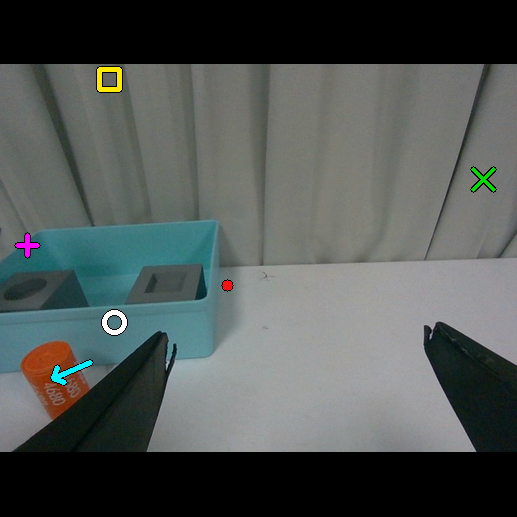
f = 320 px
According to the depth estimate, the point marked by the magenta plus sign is 0.521 m from the camera.
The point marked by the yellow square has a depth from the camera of 0.446 m.
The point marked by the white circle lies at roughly 0.378 m from the camera.
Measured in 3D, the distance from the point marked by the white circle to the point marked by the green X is 0.593 m.
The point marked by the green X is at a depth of 0.520 m.
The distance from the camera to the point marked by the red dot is 0.572 m.
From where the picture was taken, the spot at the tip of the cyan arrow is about 0.319 m away.
